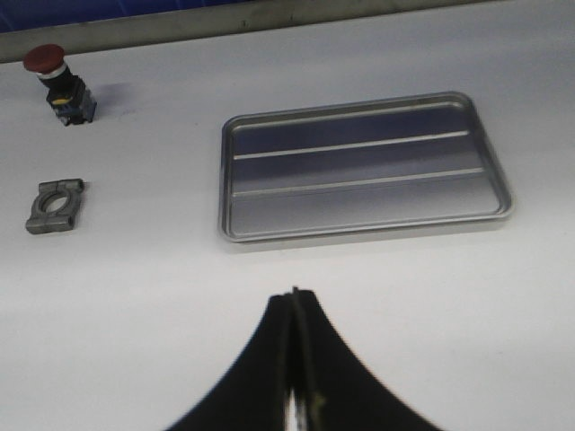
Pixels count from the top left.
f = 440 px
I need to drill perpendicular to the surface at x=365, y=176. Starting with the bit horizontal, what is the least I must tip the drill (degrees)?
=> 89°
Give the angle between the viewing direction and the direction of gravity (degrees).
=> 35°
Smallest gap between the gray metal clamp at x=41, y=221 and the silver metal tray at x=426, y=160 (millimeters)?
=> 127 millimetres
